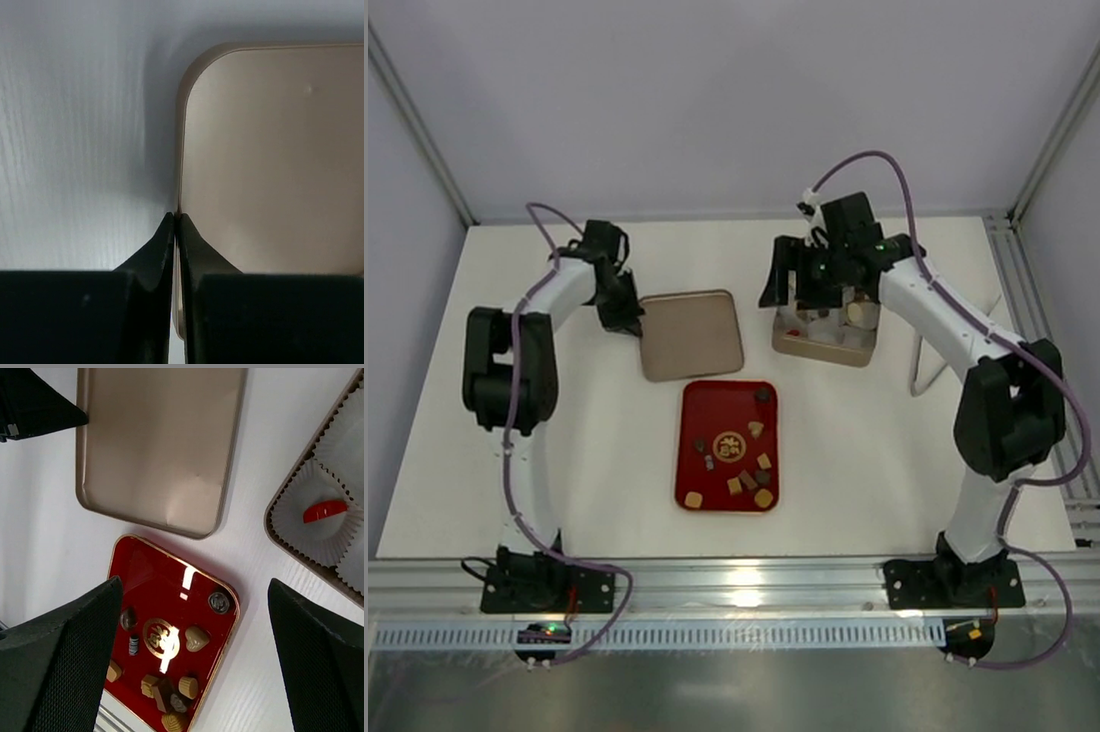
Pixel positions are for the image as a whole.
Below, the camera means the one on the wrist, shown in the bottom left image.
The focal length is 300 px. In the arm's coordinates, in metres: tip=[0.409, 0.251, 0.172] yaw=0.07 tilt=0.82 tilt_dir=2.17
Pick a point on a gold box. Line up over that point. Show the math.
Gold box: pixel (268, 520)
Spot straight below the gripper: (274, 539)
Error right in the image ≈ 0.008 m
Error up in the image ≈ 0.023 m
Image right, in the arm's axes = (cos(yaw), sin(yaw)) = (cos(0.07), sin(0.07)) = (0.998, 0.070)
Image up, in the arm's axes = (-sin(yaw), cos(yaw)) = (-0.070, 0.998)
Move = error right × image right + error up × image up = 0.008 × (0.998, 0.070) + 0.023 × (-0.070, 0.998) = (0.006, 0.024) m
Goal = tip + move = (0.409, 0.251) + (0.006, 0.024) = (0.415, 0.275) m
Length of the move = √(0.006² + 0.024²) = 0.025 m
Already lined up (within 0.02 m)? 0.025 ≥ 0.02, so no
